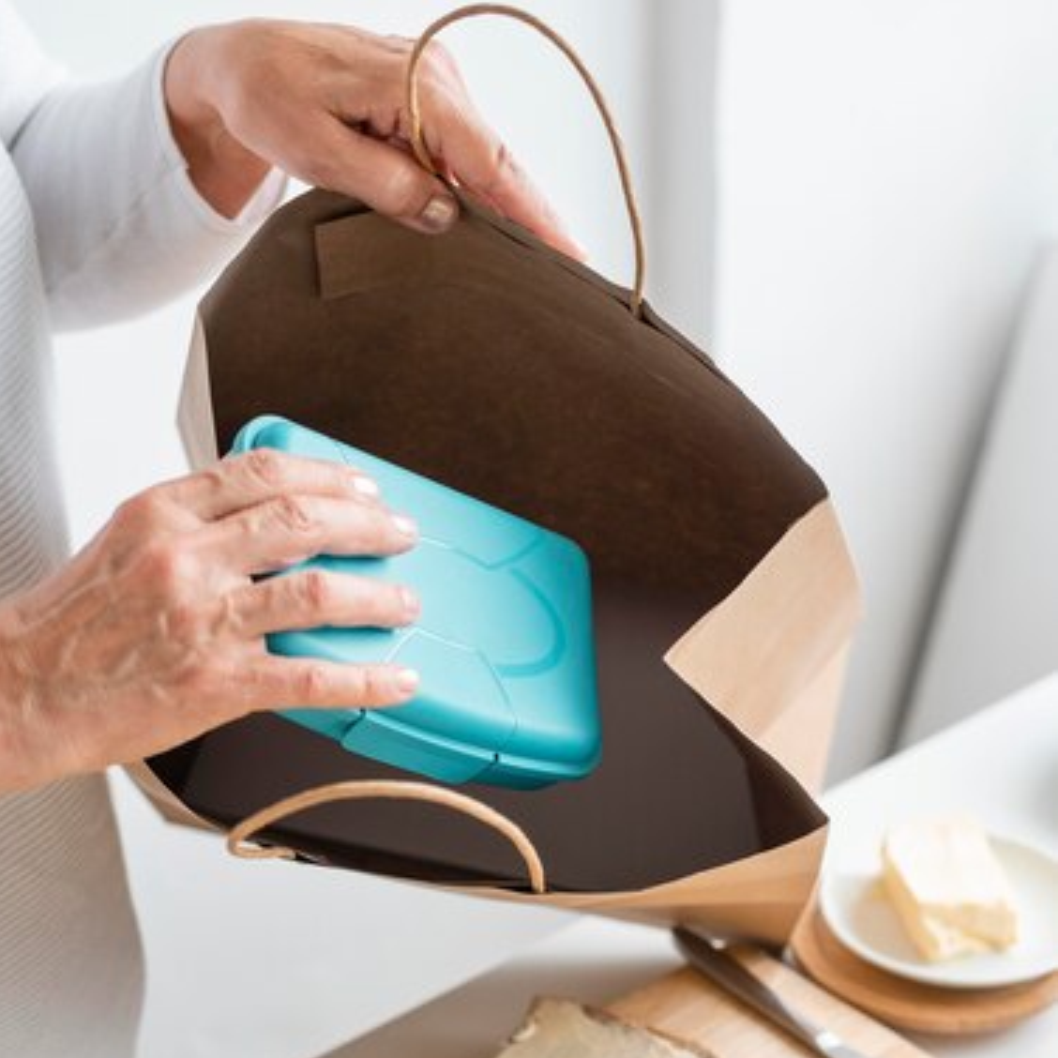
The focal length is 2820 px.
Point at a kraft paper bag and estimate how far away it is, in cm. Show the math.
Location: (566, 465)
Opposite edges: (322, 195), (761, 938)
Span in the image = √((761 - 322)² + (938 - 195)²) = 863 px
Actual span ≈ 37.3 cm
Depth = focal length · actual span / span in the image = 2820 · 37.3 / 863 = 121.9 cm
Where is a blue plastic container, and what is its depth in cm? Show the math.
Location: (462, 634)
Opposite edges: (285, 417), (564, 778)
Span in the image = √((564 - 285)² + (778 - 417)²) = 456 px
Actual span ≈ 18.6 cm
Depth = focal length · actual span / span in the image = 2820 · 18.6 / 456 = 115.0 cm
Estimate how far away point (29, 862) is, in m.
1.26
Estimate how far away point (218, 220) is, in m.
1.30
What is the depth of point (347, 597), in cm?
102.6
